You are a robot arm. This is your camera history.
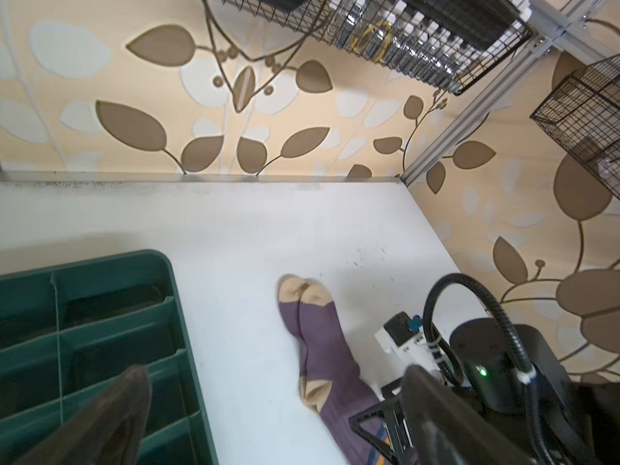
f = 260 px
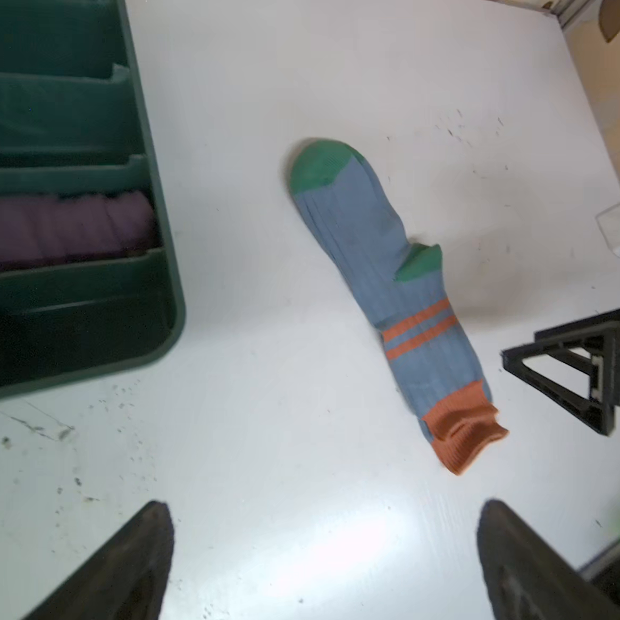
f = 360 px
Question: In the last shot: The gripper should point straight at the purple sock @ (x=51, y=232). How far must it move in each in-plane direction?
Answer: The gripper is lined up with the purple sock @ (x=51, y=232) once it moves 0.164 m to the left and 0.035 m up.

